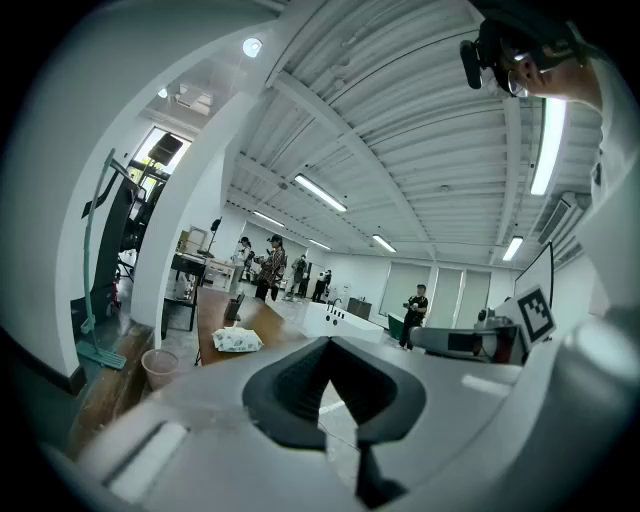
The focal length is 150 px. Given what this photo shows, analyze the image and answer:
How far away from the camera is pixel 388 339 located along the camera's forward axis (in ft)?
11.821

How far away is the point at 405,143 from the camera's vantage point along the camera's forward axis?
1433mm

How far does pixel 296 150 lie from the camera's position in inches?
83.02

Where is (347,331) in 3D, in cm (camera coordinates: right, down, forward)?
(39.7, 119.0, 232.1)

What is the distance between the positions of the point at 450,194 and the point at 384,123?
149.5 cm

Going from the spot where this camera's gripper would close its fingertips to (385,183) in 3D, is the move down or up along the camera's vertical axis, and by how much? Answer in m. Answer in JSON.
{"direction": "up", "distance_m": 1.144}

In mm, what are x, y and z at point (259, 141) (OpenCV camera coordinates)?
(-1063, -1966, 2038)

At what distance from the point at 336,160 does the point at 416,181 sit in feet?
4.153

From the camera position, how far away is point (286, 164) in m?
2.509

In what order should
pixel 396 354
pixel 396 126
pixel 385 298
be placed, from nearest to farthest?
1. pixel 396 354
2. pixel 396 126
3. pixel 385 298

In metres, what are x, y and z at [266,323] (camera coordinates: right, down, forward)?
(-0.363, 0.414, 0.893)

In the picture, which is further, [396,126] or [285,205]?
[285,205]

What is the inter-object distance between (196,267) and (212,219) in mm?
4942

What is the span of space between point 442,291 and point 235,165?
20.829 ft

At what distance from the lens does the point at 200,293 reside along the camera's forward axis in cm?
92.1

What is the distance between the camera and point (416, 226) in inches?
109.01

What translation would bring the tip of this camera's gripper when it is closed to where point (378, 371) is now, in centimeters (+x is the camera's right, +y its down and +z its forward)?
(1.9, 0.2, -4.9)

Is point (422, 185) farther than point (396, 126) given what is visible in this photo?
Yes

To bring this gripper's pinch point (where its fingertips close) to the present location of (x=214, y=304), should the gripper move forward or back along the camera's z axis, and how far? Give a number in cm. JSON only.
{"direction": "forward", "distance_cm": 73.4}

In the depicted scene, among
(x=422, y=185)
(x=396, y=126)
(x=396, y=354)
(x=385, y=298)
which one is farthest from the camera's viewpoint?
(x=385, y=298)

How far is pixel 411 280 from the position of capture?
4.486 m

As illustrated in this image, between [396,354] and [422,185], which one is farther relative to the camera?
[422,185]

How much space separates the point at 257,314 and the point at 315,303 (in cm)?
218.8

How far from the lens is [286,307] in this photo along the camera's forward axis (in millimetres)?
4013

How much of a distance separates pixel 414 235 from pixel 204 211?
717.4 centimetres

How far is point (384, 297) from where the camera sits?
490.8 cm

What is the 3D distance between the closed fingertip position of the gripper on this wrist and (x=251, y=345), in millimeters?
586
